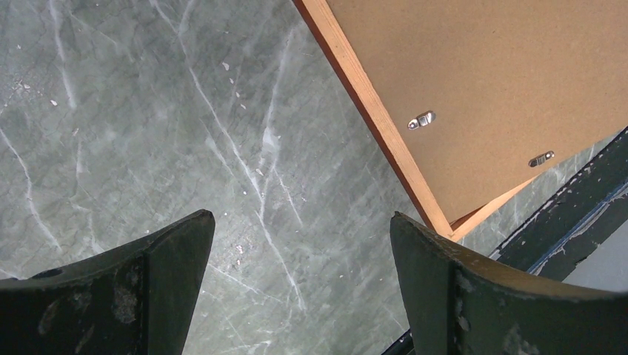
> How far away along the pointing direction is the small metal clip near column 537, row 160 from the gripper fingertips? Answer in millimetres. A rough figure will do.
118
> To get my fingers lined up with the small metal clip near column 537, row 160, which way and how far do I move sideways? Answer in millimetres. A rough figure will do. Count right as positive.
+211
